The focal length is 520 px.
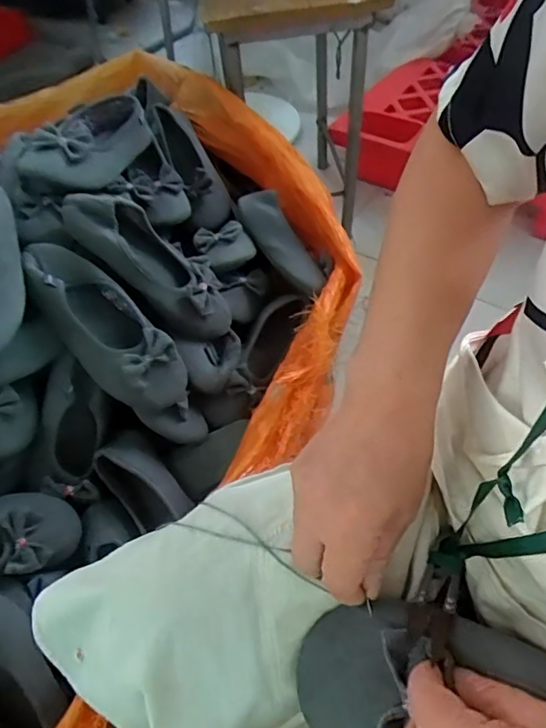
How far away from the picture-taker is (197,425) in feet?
2.25

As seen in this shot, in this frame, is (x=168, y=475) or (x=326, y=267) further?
(x=326, y=267)

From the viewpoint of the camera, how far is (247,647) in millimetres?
321

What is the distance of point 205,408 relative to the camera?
2.336ft

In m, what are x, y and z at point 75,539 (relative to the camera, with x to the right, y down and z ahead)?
(-0.244, 0.217, 0.644)

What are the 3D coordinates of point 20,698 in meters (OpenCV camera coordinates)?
(-0.271, 0.360, 0.560)

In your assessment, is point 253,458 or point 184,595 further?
point 253,458

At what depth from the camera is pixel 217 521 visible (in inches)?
14.43

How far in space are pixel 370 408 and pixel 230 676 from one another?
184 millimetres

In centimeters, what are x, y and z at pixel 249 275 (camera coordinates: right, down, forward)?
(-3.5, -13.3, 78.8)

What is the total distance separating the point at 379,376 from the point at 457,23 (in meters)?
1.55

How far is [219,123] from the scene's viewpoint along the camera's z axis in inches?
36.86

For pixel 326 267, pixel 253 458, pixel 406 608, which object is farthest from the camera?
pixel 326 267

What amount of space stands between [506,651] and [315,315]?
0.42 m

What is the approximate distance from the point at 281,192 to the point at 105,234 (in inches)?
12.91

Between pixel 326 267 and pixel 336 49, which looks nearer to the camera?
pixel 326 267

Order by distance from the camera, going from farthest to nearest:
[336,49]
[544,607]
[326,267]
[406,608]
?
1. [336,49]
2. [326,267]
3. [406,608]
4. [544,607]

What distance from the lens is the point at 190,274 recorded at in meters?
0.69

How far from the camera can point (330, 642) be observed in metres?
0.32

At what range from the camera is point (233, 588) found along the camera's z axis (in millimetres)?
330

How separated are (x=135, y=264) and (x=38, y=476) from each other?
29.3 cm

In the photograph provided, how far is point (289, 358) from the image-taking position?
663 mm

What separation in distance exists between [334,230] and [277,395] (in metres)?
0.26
